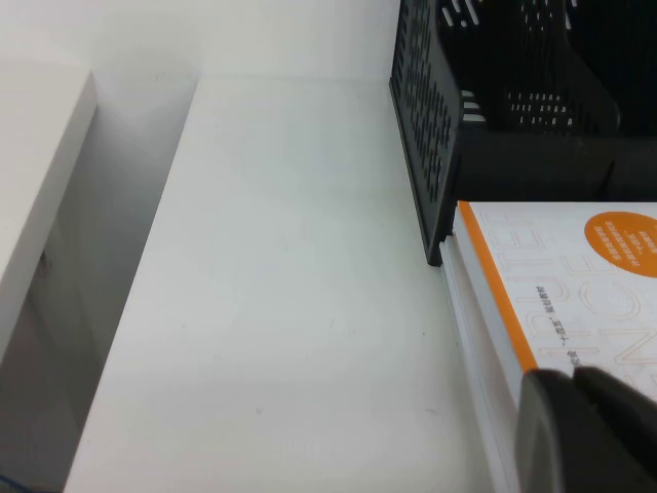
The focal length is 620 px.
Tell me how far into the scene the white ledge located at (40, 205) sits, measured from the camera.
(1) 0.104m
(2) 0.173m
(3) 0.287m
(4) 0.475m

(4)

Can you estimate how far the white ledge located at (40, 205) is from point (82, 232)?
(1) 0.178m
(2) 0.124m
(3) 0.366m
(4) 0.255m

(4)

Which is the more distant of point (194, 437) and point (404, 139)?
(1) point (194, 437)
(2) point (404, 139)

(2)

Point (432, 60) and point (421, 424): which of them is farther from the lens?
(1) point (421, 424)
(2) point (432, 60)

(2)

